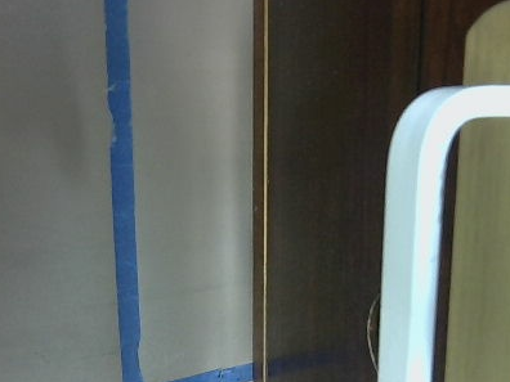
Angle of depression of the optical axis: 62°
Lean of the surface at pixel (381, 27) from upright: 2°
